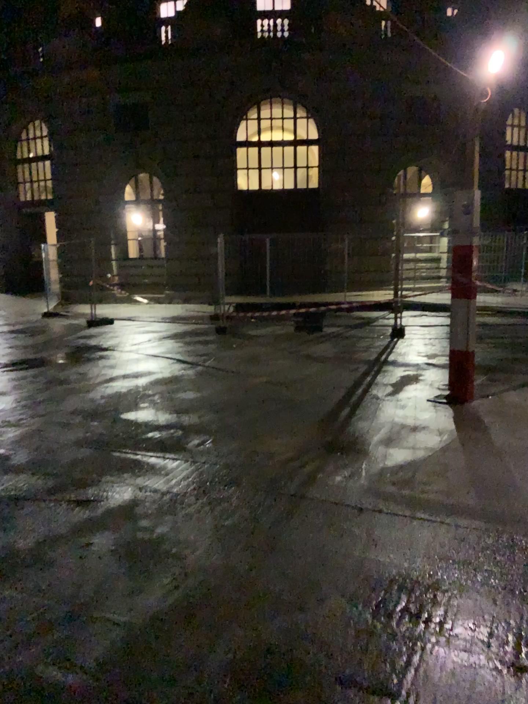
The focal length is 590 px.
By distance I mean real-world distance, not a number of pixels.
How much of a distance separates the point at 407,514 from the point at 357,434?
1.43 meters

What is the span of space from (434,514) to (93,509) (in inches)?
73.8

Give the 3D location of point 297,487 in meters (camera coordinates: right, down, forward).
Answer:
(0.21, 0.87, 3.58)

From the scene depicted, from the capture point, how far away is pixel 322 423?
4.89m

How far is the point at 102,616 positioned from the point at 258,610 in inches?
24.0

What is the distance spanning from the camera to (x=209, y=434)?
4609 mm

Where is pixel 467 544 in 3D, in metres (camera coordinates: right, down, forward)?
(0.99, 0.97, 2.84)

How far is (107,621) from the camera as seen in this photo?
225cm

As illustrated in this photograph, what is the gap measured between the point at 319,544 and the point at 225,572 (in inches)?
19.7

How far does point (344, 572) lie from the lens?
8.54 ft

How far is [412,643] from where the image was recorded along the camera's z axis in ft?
6.99

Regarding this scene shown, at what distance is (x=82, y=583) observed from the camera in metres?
2.52

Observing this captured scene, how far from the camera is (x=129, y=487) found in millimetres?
3570

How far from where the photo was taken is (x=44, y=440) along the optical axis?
4449mm

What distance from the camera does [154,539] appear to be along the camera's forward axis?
9.57 feet

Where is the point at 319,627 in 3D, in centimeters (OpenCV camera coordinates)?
(21, 107, 222)

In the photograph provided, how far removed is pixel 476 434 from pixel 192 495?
2.37 meters
